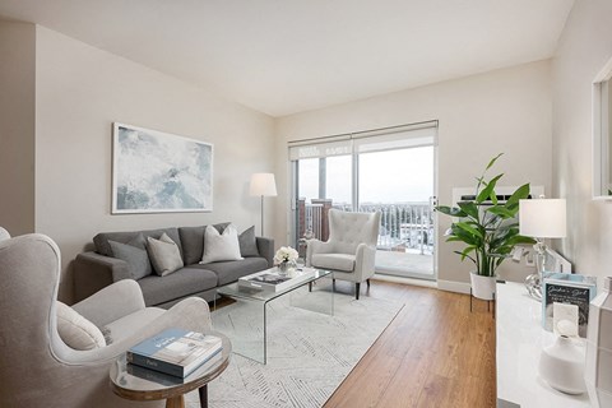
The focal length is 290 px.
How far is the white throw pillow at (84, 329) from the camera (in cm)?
106.3
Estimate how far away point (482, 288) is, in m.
2.836
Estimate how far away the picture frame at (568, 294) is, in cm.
145.9
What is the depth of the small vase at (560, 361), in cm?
101.2
